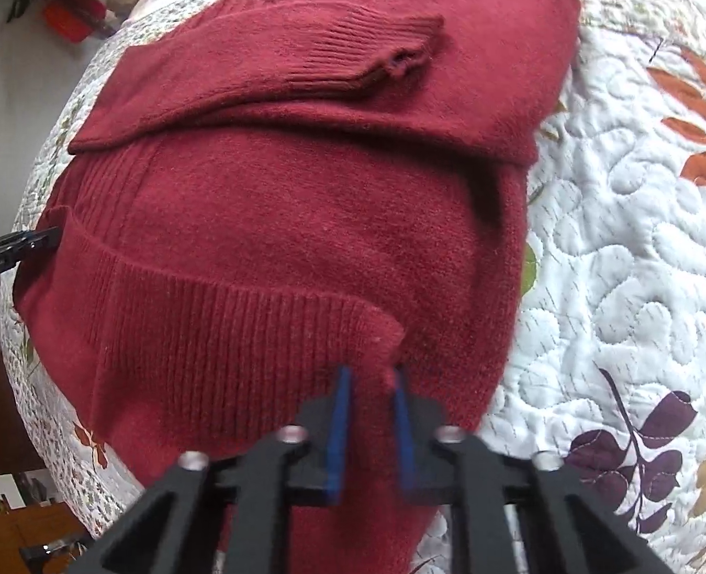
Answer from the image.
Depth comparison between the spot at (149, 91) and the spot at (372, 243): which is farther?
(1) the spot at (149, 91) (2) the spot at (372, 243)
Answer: 1
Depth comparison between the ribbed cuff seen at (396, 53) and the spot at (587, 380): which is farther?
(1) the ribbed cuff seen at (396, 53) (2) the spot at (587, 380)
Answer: 1
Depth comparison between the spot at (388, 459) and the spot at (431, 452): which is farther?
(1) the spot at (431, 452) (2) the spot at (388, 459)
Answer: 2
